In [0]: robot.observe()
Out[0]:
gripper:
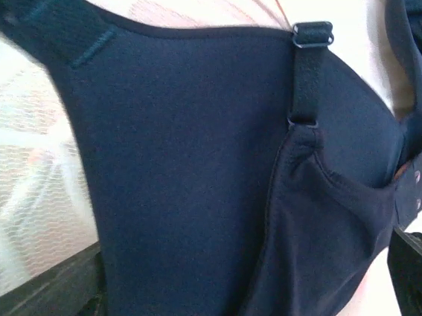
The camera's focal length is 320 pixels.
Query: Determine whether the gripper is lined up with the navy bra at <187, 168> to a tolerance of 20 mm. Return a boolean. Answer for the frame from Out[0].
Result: false
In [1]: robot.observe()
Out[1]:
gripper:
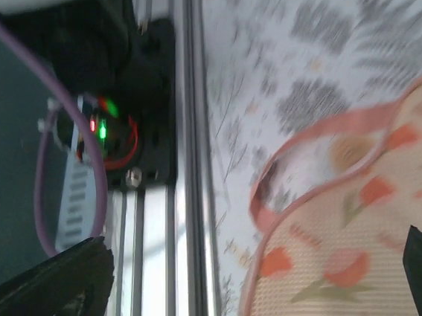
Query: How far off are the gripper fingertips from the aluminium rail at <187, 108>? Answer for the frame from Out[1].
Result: Around 238 mm to the aluminium rail at <187, 108>.
